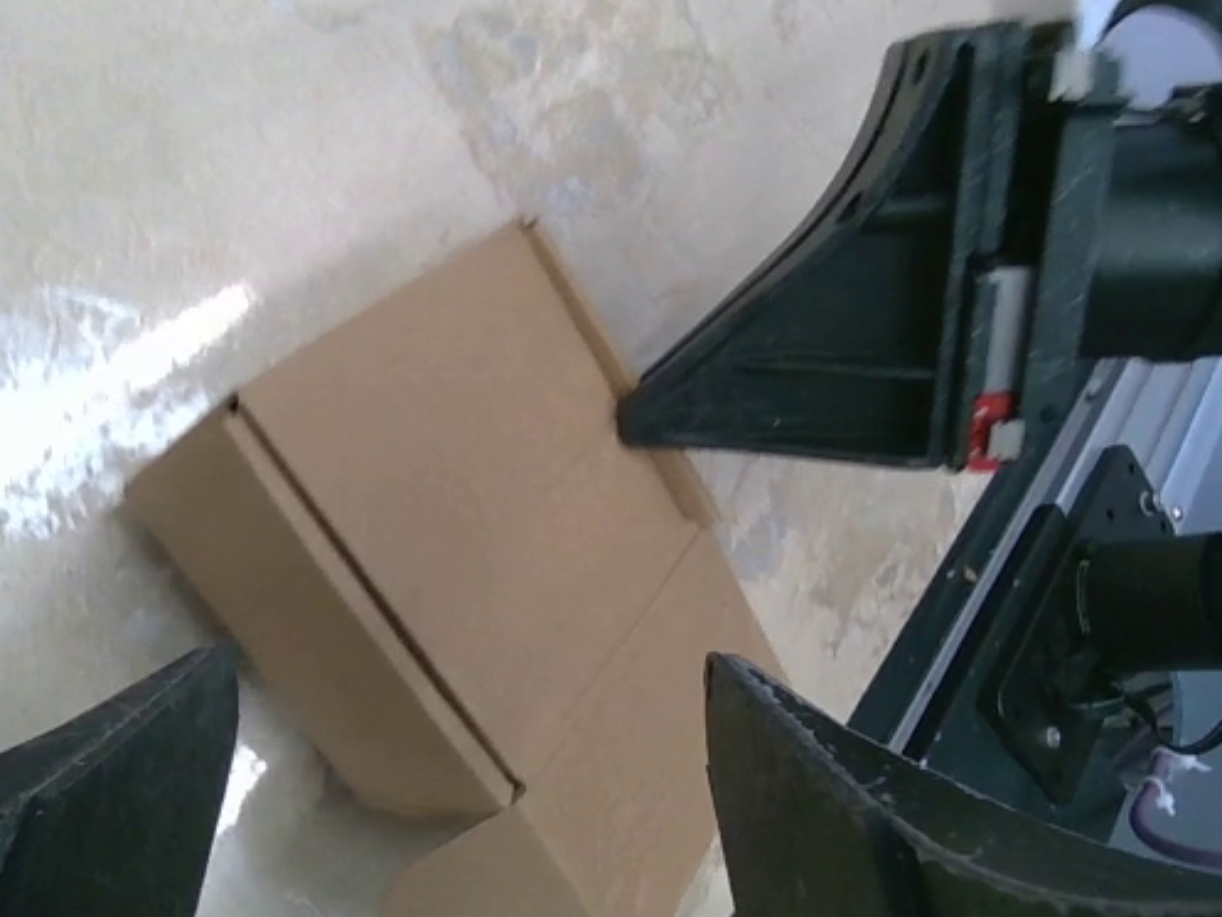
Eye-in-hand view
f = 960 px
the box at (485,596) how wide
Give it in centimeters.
12.3 centimeters
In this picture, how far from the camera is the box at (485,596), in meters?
0.216 meters
